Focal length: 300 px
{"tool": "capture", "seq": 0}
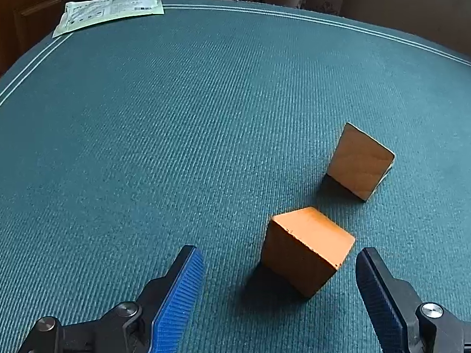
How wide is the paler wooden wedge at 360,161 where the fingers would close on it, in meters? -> 0.030 meters
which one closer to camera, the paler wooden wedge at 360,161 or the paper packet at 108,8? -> the paler wooden wedge
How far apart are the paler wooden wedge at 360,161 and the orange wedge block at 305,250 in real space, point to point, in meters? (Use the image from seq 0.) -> Roughly 0.065 meters.
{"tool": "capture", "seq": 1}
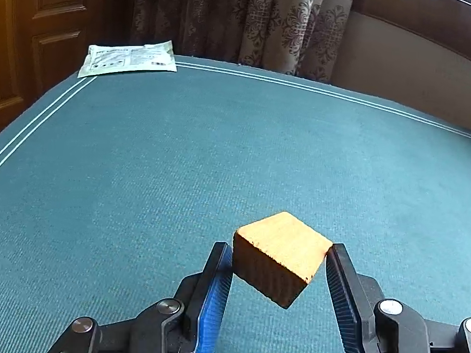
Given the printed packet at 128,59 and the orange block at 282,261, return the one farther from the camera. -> The printed packet is further away.
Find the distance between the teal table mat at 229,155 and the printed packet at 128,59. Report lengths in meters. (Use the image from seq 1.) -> I'd say 0.256 meters.
